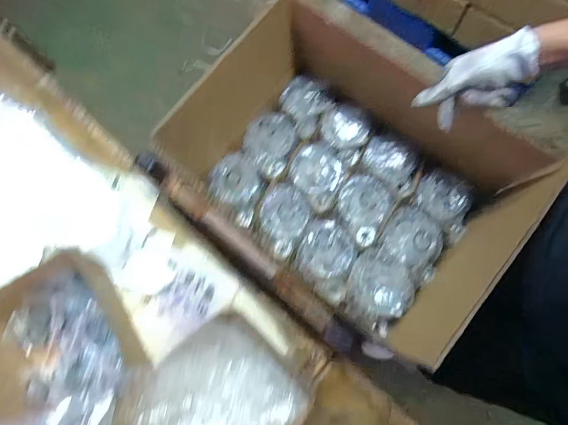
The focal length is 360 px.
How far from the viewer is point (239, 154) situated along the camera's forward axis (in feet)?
2.316

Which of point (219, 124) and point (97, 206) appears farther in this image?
point (219, 124)

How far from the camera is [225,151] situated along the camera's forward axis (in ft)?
4.085

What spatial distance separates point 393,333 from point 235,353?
0.314m

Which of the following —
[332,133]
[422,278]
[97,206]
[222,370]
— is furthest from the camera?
[332,133]

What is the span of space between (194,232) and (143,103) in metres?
1.373

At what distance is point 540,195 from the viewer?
0.510 m

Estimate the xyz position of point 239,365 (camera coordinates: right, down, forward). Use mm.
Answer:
(-52, 179, 418)

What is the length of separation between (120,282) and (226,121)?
0.790 metres

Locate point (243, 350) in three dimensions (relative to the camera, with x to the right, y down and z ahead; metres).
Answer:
(-0.049, 0.168, 0.432)

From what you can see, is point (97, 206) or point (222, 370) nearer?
point (222, 370)

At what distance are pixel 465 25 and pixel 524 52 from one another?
1262mm

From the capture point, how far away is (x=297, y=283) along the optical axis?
436 millimetres

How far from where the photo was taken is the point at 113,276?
0.512 metres

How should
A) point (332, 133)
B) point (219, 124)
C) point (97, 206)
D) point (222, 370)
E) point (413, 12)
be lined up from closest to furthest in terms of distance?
point (222, 370), point (97, 206), point (332, 133), point (219, 124), point (413, 12)

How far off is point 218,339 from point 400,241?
1.207ft

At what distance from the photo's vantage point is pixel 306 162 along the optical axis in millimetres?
701

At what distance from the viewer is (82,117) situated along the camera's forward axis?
23.50 inches

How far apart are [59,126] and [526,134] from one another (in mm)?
714

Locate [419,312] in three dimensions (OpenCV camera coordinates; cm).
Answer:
(23.3, 17.2, 61.4)

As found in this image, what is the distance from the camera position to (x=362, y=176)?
2.251ft

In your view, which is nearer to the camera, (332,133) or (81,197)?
(81,197)

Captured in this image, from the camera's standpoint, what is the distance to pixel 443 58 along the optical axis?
5.468 ft
